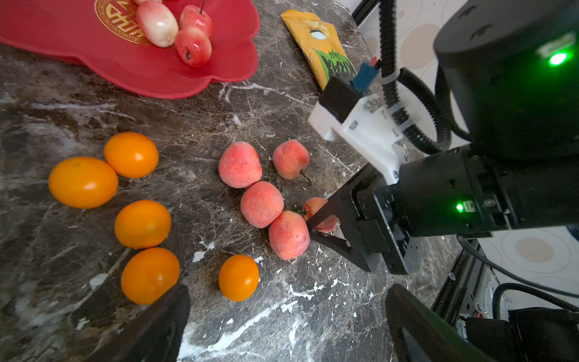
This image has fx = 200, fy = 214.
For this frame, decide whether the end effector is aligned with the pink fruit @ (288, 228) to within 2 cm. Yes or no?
no
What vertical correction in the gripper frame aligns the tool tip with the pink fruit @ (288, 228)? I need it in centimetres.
down: 3.4 cm
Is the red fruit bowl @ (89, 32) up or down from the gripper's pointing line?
up
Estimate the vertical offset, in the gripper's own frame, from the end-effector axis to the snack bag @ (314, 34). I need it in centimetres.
up: 14.7 cm
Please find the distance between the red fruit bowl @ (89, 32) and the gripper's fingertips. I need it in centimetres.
26.8 cm
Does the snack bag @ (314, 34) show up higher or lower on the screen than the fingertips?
higher
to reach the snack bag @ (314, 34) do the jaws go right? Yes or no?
yes
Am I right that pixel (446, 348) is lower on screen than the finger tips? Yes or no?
yes
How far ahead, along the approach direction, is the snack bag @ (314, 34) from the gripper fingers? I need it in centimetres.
40.5 cm
